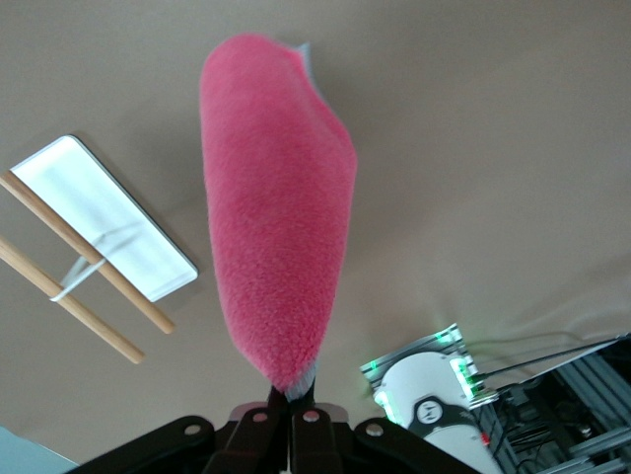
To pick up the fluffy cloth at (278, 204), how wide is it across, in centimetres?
About 6.1 centimetres.
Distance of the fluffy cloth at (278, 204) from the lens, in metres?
About 0.157 metres.
